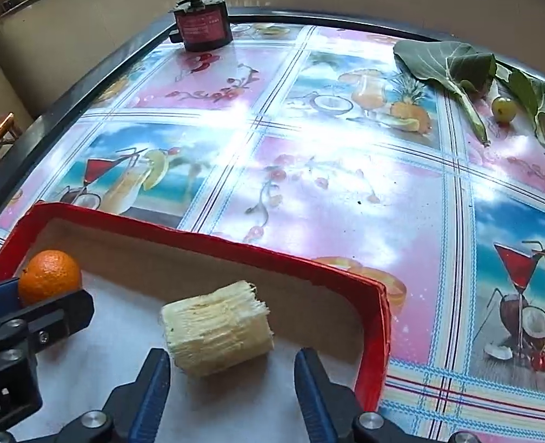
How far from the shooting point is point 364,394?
0.104 meters

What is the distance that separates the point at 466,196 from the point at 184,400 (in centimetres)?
19.4

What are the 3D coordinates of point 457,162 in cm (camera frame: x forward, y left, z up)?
(20.3, -12.8, 4.5)

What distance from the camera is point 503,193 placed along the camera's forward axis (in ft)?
0.607

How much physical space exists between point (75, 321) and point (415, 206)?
7.29 inches

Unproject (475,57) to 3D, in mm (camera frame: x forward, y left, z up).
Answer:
(245, -195, 163)

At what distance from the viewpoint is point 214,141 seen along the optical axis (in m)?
0.226

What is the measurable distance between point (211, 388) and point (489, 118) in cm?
29.2

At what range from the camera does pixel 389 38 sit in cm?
32.6

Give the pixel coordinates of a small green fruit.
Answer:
[503,108]

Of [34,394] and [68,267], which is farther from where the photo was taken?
[68,267]

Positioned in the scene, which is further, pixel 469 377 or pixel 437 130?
pixel 437 130

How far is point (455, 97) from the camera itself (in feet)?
0.831

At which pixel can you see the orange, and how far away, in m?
(51, 276), 0.130 m

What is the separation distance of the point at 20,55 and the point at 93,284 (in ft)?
5.841

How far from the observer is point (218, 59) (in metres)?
0.312

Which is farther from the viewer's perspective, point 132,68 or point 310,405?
point 132,68

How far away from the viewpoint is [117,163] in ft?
0.734

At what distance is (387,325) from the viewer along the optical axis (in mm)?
109
